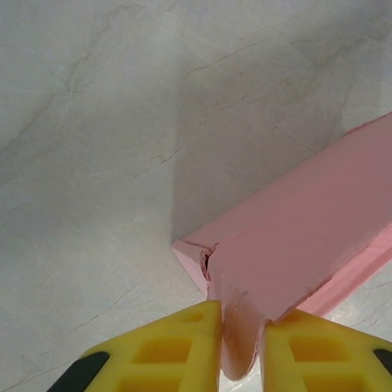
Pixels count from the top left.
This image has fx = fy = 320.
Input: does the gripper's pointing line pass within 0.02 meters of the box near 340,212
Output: No.
